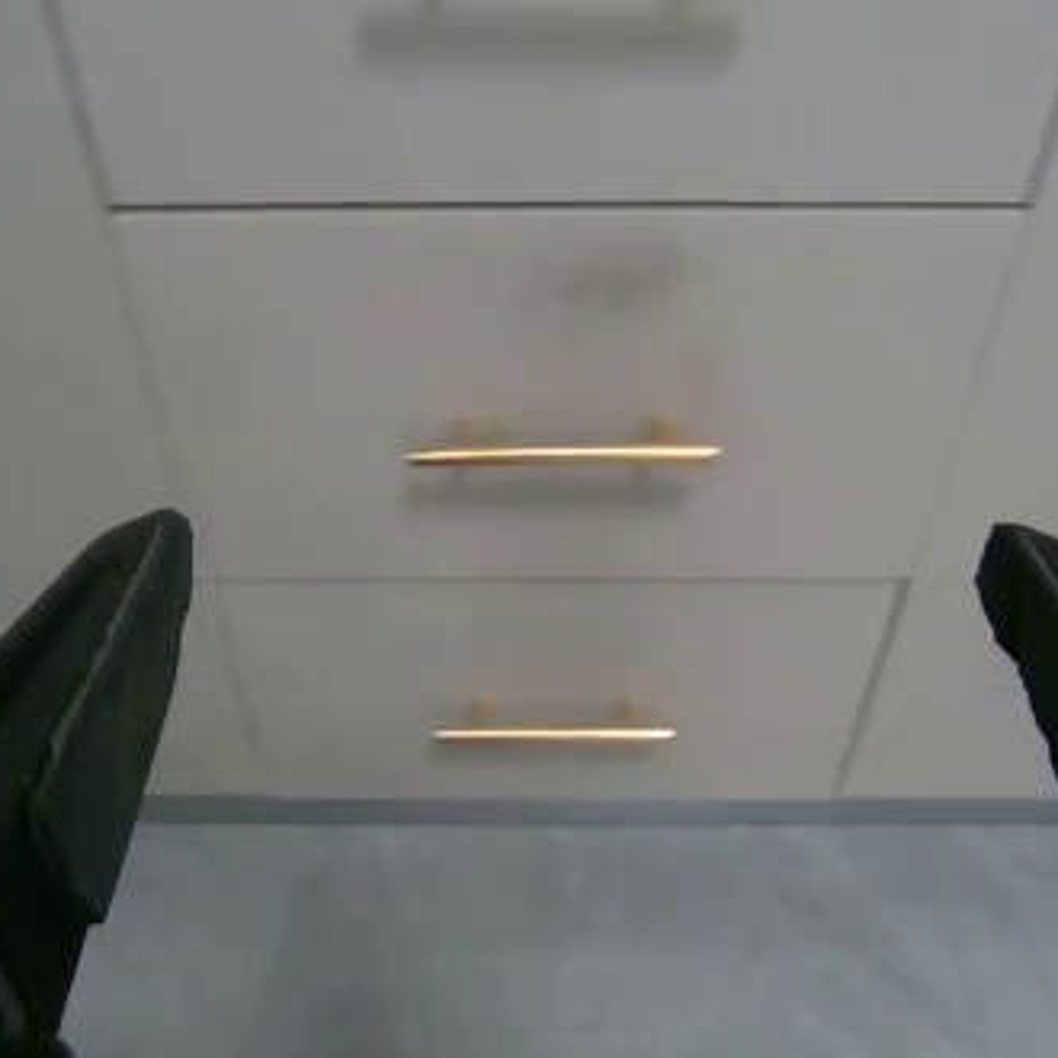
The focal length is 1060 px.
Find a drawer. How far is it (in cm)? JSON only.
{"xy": [283, 100], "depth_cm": 38.7}
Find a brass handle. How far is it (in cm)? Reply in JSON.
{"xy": [482, 732], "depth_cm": 62.5}
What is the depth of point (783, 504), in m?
0.523
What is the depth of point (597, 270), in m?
0.434
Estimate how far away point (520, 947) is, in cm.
72.8
